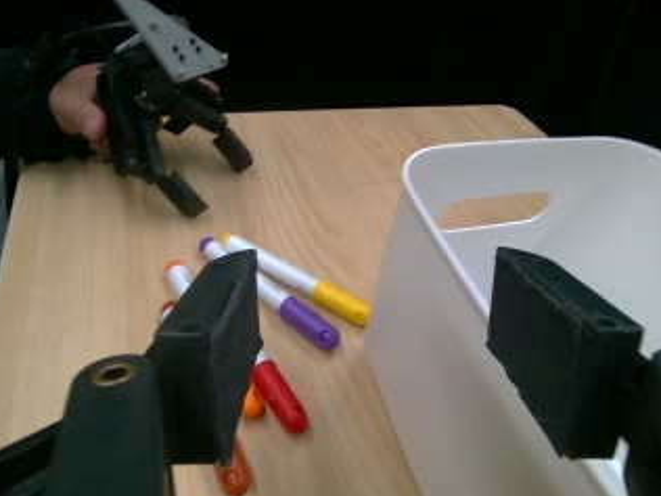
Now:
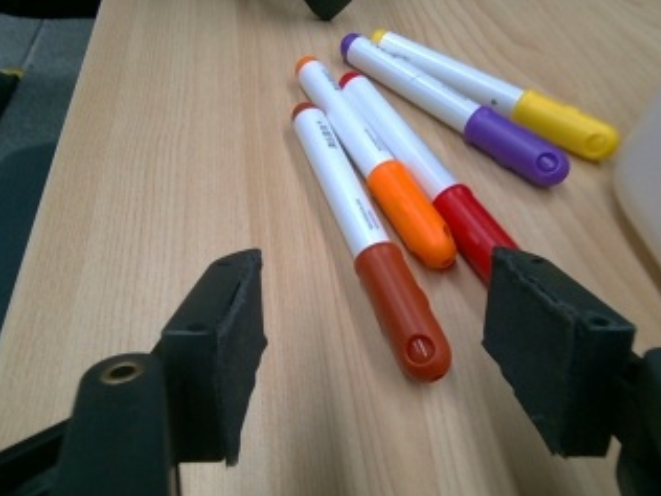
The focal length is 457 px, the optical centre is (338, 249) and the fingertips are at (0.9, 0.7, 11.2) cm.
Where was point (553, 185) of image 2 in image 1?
[333, 348]
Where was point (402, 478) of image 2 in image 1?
out of view
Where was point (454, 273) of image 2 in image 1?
[265, 419]
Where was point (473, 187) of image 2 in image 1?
[280, 356]
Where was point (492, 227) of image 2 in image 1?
[285, 389]
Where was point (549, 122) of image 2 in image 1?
[333, 302]
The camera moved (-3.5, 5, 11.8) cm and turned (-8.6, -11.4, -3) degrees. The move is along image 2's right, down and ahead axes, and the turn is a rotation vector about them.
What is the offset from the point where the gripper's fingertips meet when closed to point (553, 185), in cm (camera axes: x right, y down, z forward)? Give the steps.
In image 1: (333, 348)
Lens distortion: small
With the camera's turn undone = (333, 348) rotated by (8.6, 11.4, 3) degrees = (421, 281)
Shift in x = 421 - 553 = -132 px
Pixels from centre = 421 - 338 = 83 px
Depth = (focal length × move right - pixels from centre × move ahead) / shift = (457 × (-3.5) - 83 × 11.8) / (-132) = (-1599.5 - 979.4) / (-132) = -2578.9 / (-132) = 19.5 cm
Right of the camera = (x - centre x) × depth / focal length = (553 - 338) × 19.5 / 457 = 9.2 cm
Down from the camera = (y - centre y) × depth / focal length = (185 - 249) × 19.5 / 457 = -2.7 cm
From the fingertips = (right, down, depth) - fingertips = (9.2, -2.7, 19.5) - (0.9, 0.7, 11.2) = (8.3, -3.4, 8.3) cm
Between the fingers? no
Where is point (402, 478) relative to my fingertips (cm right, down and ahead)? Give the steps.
In image 1: out of view, so can't triangulate
Depth by eye ≈ 12.7 cm
Right of the camera = (x - centre x) × depth / focal length = (402 - 338) × 12.7 / 457 = 1.8 cm
Down from the camera = (y - centre y) × depth / focal length = (478 - 249) × 12.7 / 457 = 6.4 cm
From the fingertips = (right, down, depth) - fingertips = (1.8, 6.4, 12.7) - (0.9, 0.7, 11.2) = (0.9, 5.7, 1.5) cm
Between the fingers? no
